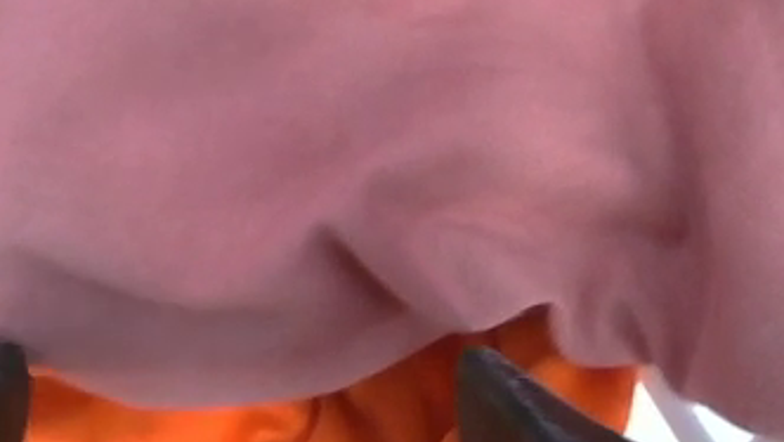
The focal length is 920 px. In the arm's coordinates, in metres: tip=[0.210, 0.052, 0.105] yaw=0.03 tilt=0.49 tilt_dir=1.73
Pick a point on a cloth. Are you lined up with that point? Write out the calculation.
Cloth: at (617, 86)
Where the gripper would land: (241, 349)
Gap right in the image: about 0.061 m
Gap up in the image: about 0.041 m
Image right, in the arm's axes = (cos(yaw), sin(yaw)) = (cos(0.03), sin(0.03)) = (1.000, 0.030)
Image up, in the arm's axes = (-sin(yaw), cos(yaw)) = (-0.030, 1.000)
Move = gap right * image right + gap up * image up = 0.061 * (1.000, 0.030) + 0.041 * (-0.030, 1.000) = (0.060, 0.043) m
New position = tip + move = (0.210, 0.052) + (0.060, 0.043) = (0.270, 0.095) m
Length of the move = sqrt(0.060^2 + 0.043^2) = 0.074 m
Lined up (within 0.02 m)? 0.074 >= 0.02, so no
